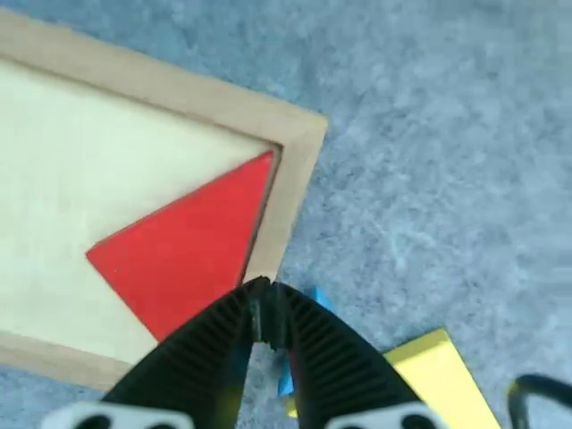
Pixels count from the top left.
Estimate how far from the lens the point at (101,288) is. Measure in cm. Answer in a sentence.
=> From the lens, the point at (101,288) is about 14.1 cm away.
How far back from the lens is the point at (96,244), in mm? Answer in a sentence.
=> The point at (96,244) is at a depth of 126 mm.
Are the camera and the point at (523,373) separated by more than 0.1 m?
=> Yes.
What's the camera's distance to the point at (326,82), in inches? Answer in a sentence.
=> The point at (326,82) is at a depth of 4.4 in.
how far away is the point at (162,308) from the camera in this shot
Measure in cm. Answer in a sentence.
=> The range from the camera to the point at (162,308) is 13.3 cm.
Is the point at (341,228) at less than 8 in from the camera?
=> Yes.
